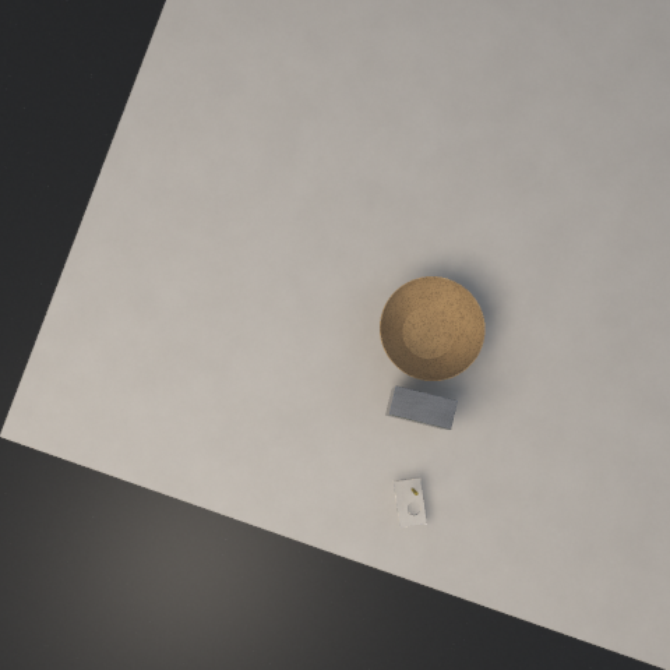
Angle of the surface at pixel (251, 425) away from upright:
90°
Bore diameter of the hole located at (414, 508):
19 mm
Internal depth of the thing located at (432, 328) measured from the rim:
50 mm
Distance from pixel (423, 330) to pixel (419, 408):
154 mm
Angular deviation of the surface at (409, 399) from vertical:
90°
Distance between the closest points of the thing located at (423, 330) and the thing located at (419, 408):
18 mm
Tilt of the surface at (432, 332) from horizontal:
0°
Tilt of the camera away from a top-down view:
6°
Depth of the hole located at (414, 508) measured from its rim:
7 mm
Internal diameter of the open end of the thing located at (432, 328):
140 mm
